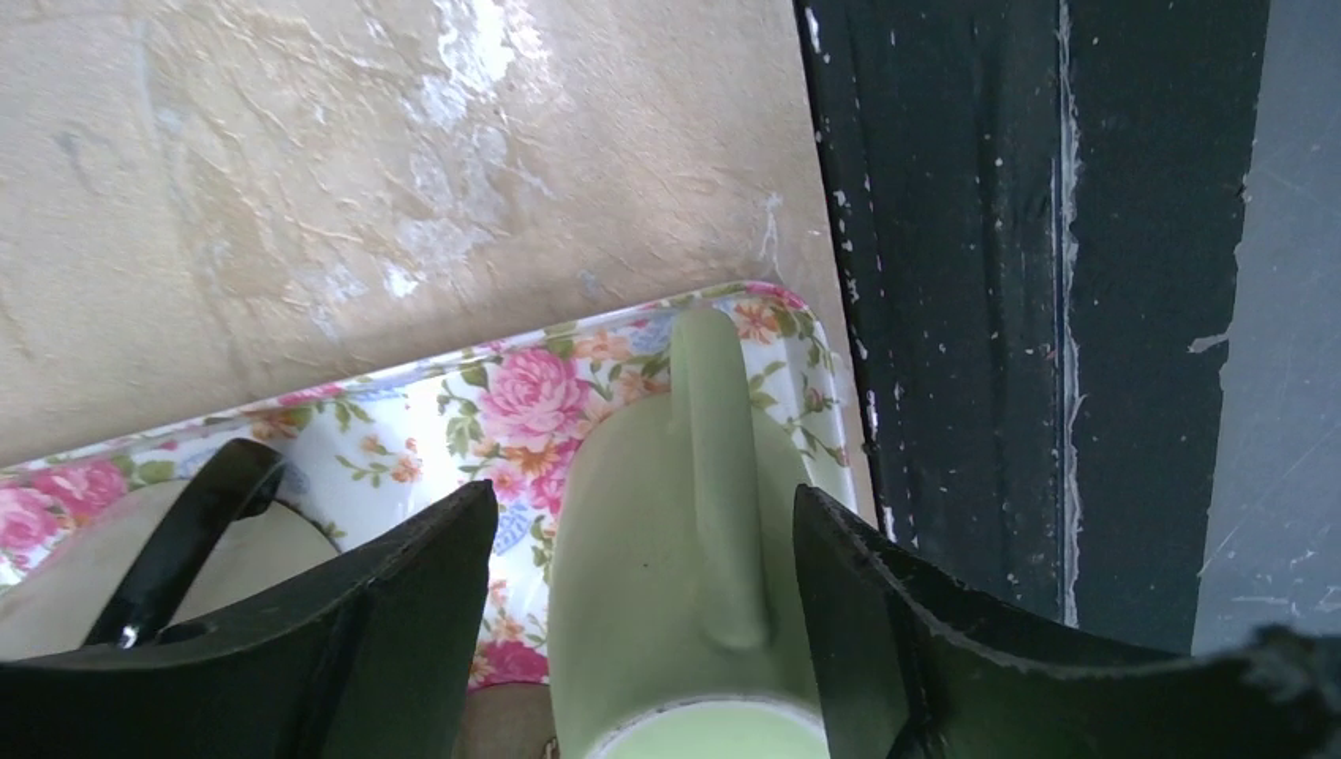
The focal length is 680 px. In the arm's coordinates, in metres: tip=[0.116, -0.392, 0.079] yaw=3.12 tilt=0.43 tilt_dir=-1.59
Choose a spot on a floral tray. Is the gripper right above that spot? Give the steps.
Floral tray: pixel (481, 411)
Going straight down, the gripper lands at: (653, 381)
Offset right in the picture ≈ -0.054 m
Offset up in the picture ≈ -0.010 m
Picture right, in the arm's axes = (cos(yaw), sin(yaw)) = (cos(3.12), sin(3.12)) = (-1.000, 0.022)
Picture up, in the arm's axes = (-sin(yaw), cos(yaw)) = (-0.022, -1.000)
Move = offset right × picture right + offset up × picture up = -0.054 × (-1.000, 0.022) + (-0.010) × (-0.022, -1.000) = (0.054, 0.009) m
Goal = tip + move = (0.116, -0.392) + (0.054, 0.009) = (0.170, -0.383) m
Distance to move = √(0.054² + 0.009²) = 0.055 m
Lined up (within 0.02 m)? 0.055 ≥ 0.02, so no
